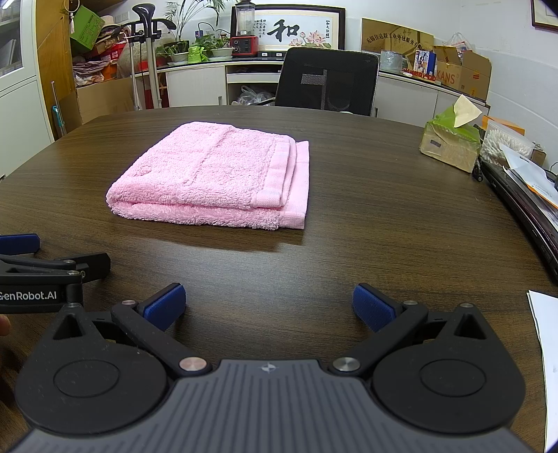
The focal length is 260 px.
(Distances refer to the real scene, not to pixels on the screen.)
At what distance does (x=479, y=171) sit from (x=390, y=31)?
1804mm

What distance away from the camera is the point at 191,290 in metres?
0.153

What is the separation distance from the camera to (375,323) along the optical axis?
0.101m

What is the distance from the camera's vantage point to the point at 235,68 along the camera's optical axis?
4.422 ft

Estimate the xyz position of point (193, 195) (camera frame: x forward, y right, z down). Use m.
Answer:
(0.194, -0.059, -0.025)

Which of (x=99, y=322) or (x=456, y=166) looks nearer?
(x=99, y=322)

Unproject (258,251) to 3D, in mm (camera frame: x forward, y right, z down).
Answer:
(181, -8, 17)

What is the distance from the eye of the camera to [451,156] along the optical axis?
12.02 inches

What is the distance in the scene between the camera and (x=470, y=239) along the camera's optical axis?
187 millimetres

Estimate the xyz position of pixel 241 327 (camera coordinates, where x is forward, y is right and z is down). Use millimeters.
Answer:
(135, -16, 55)

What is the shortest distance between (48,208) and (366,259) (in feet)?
1.127

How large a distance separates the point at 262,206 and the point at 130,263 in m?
0.107

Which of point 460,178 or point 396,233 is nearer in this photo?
point 396,233

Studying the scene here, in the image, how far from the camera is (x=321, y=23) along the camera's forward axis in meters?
1.426

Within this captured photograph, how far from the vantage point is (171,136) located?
0.276 meters

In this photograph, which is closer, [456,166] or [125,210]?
[125,210]

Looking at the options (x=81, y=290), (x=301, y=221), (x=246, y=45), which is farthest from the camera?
(x=246, y=45)

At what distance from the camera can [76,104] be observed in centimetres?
107.1

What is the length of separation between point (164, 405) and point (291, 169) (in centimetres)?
22.1

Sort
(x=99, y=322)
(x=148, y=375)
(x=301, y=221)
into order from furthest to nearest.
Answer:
1. (x=301, y=221)
2. (x=99, y=322)
3. (x=148, y=375)

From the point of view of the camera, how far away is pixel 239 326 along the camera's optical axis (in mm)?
135

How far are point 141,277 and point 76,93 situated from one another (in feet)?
5.181

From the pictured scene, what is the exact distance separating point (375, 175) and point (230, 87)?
4.653ft
